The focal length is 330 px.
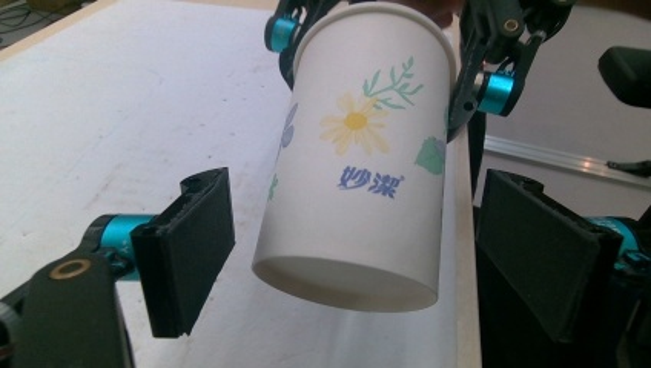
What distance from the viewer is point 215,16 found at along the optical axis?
475 millimetres

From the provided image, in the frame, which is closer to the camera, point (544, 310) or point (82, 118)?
point (544, 310)

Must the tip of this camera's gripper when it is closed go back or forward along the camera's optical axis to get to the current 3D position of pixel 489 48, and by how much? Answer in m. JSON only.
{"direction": "forward", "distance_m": 0.025}

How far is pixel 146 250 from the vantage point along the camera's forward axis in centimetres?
6.9

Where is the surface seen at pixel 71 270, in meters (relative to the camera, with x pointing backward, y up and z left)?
(-0.064, -0.017, 0.049)

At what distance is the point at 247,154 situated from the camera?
28.0 centimetres

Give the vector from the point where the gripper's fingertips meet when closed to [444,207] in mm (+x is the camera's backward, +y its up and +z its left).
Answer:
(-132, -12, -77)

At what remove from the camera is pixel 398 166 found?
0.079 metres

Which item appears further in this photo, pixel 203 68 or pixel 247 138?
pixel 203 68

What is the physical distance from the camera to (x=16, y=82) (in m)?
0.354

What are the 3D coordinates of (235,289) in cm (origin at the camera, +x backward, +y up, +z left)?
(-19.9, -6.4, 5.3)

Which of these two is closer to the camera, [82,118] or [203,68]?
[82,118]

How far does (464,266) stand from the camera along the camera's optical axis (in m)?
0.211

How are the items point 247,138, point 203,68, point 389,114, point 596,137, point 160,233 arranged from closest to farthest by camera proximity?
point 160,233 → point 389,114 → point 247,138 → point 203,68 → point 596,137

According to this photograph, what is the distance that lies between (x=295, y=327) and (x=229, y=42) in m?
0.366

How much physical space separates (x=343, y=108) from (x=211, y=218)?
46 mm

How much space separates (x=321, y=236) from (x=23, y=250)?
245 mm

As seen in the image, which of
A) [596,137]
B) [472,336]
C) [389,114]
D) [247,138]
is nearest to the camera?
[389,114]

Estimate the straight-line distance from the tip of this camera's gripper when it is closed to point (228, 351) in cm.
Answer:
12.2

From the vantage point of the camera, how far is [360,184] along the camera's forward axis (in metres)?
0.076

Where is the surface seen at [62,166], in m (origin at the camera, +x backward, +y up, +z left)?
(-0.268, 0.013, 0.213)

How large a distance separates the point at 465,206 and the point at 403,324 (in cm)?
10.4

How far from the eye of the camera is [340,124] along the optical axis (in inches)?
3.26

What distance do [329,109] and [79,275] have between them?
0.066m

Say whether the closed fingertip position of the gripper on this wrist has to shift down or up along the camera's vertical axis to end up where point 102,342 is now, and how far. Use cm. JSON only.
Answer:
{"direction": "down", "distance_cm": 1.7}

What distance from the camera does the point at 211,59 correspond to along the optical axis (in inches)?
15.33
